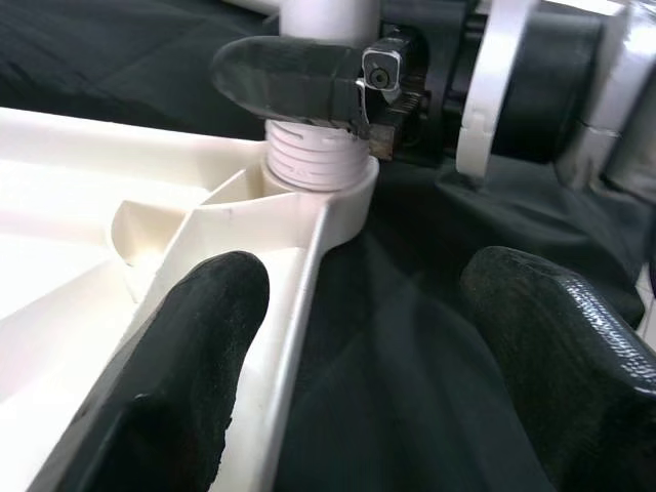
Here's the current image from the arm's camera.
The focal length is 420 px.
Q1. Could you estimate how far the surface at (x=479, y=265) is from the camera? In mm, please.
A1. Its depth is about 96 millimetres.

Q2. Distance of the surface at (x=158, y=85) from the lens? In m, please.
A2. Its depth is about 0.278 metres.

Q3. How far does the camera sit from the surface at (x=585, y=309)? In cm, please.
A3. The surface at (x=585, y=309) sits about 6.5 centimetres away.

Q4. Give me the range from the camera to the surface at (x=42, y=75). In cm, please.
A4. Around 27.0 centimetres.

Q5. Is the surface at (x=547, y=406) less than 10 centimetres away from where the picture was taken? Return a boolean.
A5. True

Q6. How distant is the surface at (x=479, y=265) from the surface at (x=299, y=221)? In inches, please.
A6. I'd say 3.9 inches.

